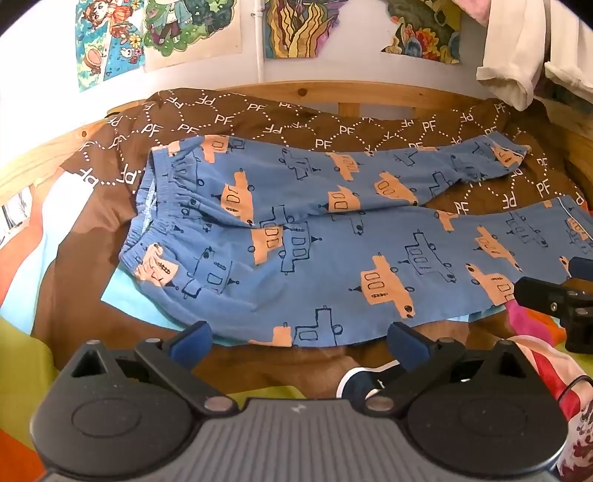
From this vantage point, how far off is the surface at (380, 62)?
21.3 in.
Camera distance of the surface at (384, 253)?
12.4 in.
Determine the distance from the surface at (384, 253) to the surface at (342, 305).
3.9 in.
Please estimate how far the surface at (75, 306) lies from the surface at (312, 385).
8.2 in.
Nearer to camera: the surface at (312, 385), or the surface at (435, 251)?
The surface at (312, 385).
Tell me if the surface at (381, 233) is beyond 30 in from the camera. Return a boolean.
False
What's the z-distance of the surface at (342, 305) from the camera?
10.0 in.
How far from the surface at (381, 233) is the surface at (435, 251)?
2.8 in.
